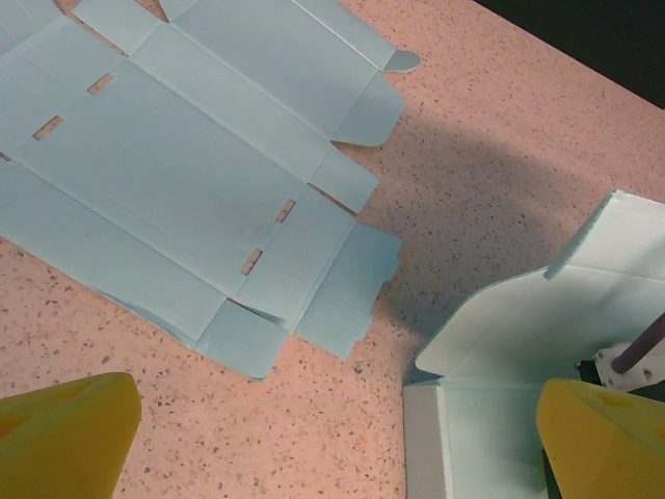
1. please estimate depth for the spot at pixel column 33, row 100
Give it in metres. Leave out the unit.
0.243
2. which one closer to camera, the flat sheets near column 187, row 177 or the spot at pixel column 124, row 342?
spot at pixel column 124, row 342
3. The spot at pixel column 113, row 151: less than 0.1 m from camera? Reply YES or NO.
NO
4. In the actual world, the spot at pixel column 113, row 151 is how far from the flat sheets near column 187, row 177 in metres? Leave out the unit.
0.046
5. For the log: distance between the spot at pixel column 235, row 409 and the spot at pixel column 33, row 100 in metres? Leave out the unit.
0.222
